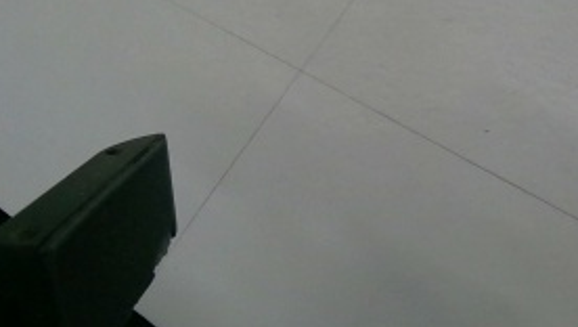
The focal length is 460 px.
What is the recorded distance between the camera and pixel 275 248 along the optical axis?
17.1cm

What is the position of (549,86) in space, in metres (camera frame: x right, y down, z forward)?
(0.106, -0.031, 0.173)

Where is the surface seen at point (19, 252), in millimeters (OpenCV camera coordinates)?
(-33, 11, 60)

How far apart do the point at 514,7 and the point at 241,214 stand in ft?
0.48

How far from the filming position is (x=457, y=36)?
0.19 meters

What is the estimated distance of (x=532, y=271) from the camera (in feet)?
0.50

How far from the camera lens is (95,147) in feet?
0.64

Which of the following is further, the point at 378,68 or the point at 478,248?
the point at 378,68

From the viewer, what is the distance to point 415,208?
0.17 m

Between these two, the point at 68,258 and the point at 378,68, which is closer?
the point at 68,258

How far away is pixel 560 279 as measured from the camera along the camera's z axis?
5.96 inches

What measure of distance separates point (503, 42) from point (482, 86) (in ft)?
0.08

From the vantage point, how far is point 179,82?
199mm

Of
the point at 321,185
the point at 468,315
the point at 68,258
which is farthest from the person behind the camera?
the point at 321,185

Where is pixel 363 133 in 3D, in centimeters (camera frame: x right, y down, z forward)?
(3.0, -1.2, 17.9)

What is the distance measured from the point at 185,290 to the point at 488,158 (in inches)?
4.82

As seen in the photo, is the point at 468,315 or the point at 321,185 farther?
the point at 321,185

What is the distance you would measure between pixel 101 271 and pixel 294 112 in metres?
0.12

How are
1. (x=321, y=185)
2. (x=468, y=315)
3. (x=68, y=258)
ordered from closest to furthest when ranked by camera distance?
(x=68, y=258) → (x=468, y=315) → (x=321, y=185)

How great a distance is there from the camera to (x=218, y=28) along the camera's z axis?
205 mm

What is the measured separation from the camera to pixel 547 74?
6.87 inches

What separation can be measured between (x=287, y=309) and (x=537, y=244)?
91 mm

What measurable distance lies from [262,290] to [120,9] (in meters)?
0.14
